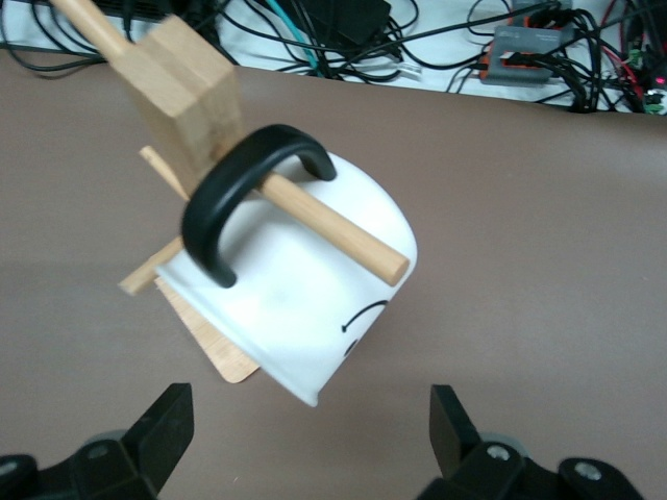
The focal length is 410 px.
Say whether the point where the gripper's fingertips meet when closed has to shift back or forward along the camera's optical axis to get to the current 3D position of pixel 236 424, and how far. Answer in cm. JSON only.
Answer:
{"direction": "forward", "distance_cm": 24.1}

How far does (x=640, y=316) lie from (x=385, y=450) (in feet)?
1.170

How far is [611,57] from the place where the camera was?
0.581 m

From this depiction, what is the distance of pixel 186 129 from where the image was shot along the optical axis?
0.395 ft

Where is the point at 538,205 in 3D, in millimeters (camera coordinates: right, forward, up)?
(257, 512, 62)

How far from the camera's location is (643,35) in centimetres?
58.8

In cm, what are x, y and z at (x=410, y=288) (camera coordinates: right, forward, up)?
(8.4, 46.4, -3.9)

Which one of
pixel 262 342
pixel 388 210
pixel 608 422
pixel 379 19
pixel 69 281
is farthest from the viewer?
pixel 379 19

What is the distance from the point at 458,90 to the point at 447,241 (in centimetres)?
22.1

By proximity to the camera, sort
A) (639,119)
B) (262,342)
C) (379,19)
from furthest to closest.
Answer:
1. (639,119)
2. (379,19)
3. (262,342)

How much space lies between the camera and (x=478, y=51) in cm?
56.3

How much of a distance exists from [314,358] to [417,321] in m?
0.314

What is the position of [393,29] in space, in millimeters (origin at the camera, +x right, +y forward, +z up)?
(77, 546, 306)

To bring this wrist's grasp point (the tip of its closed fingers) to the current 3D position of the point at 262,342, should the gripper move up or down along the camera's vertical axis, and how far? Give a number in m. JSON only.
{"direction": "up", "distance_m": 0.030}

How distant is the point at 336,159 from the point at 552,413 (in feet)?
1.412

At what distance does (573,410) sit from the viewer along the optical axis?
0.454 meters

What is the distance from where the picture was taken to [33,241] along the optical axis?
422 millimetres

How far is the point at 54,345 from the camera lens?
1.315 feet

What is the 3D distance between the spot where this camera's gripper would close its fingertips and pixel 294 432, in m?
0.276

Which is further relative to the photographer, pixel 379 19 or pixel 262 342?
pixel 379 19

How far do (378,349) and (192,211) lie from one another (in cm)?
34.9

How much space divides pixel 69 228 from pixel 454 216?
43.7 centimetres

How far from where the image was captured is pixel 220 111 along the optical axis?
128 millimetres

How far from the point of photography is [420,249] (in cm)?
47.7

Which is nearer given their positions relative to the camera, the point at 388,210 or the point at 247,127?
the point at 388,210

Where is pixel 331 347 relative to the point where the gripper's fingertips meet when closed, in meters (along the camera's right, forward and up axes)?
(0.008, 0.000, 0.024)
